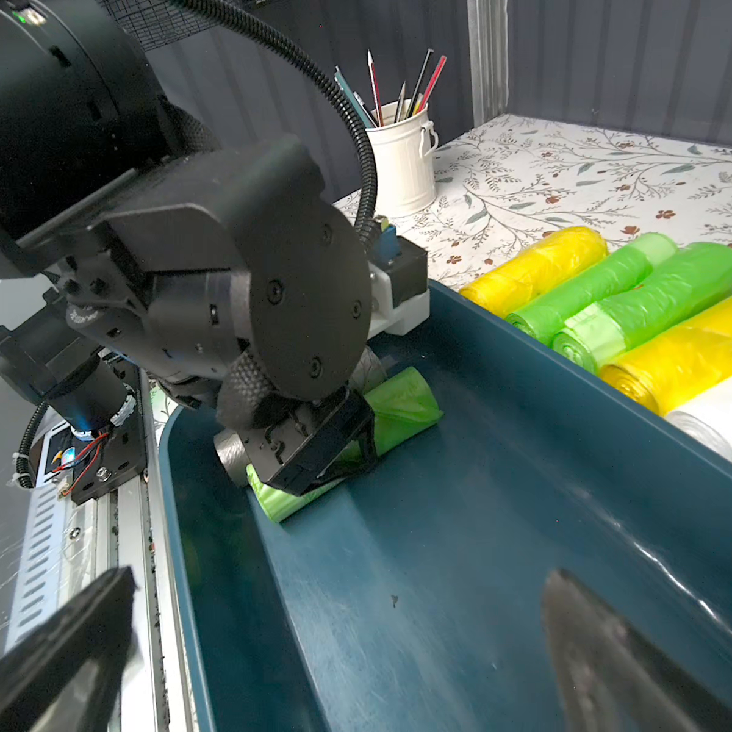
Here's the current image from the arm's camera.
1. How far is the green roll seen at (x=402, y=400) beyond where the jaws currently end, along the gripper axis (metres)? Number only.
0.191
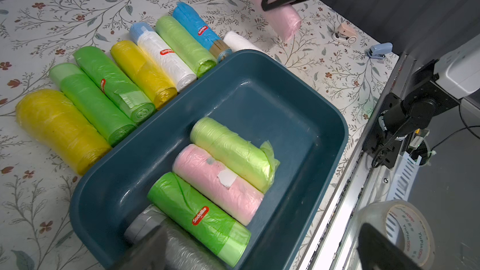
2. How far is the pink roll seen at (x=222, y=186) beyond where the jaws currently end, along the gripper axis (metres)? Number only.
0.136
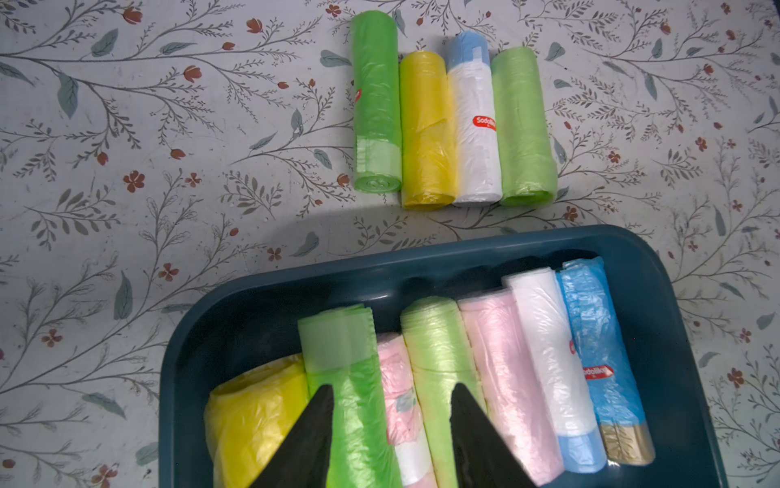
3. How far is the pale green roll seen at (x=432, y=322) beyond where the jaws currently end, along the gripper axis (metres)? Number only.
0.088
